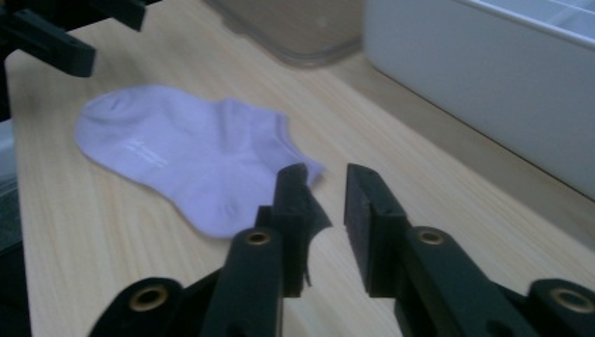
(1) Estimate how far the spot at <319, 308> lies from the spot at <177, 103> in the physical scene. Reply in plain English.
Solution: Around 18.8 centimetres.
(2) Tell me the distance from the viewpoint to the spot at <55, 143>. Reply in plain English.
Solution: Estimated at 22.5 centimetres.
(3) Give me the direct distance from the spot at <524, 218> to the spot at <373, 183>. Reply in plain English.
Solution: About 13.3 centimetres apart.
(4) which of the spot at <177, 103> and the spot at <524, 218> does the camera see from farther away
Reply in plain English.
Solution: I'd go with the spot at <177, 103>.
